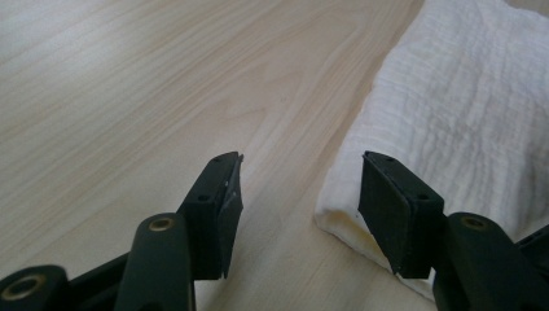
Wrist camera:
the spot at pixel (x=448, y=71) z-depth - 0.19m.
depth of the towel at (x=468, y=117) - 0.19m.
